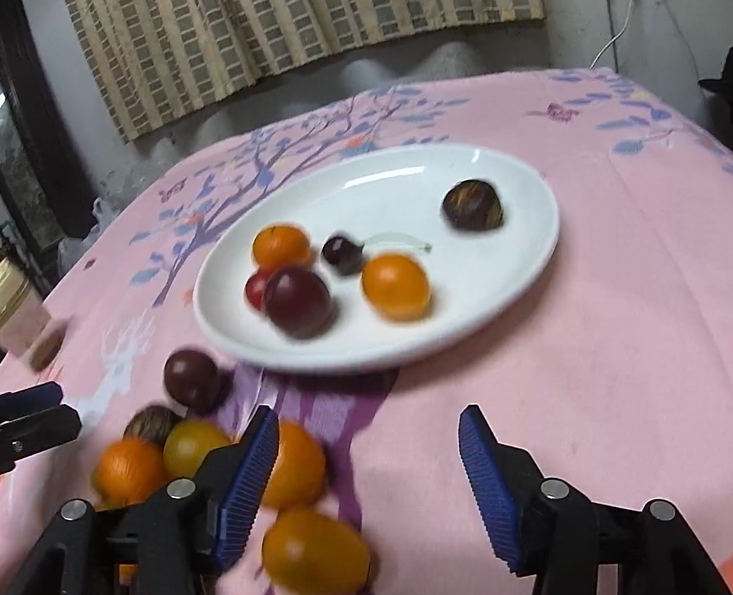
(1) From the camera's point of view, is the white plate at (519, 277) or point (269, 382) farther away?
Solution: Point (269, 382)
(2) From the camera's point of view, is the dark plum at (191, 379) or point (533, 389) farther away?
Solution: The dark plum at (191, 379)
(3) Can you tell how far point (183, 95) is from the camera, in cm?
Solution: 104.7 cm
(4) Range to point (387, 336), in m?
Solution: 0.210 m
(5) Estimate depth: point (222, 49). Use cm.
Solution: 81.8 cm
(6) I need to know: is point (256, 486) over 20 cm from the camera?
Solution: No
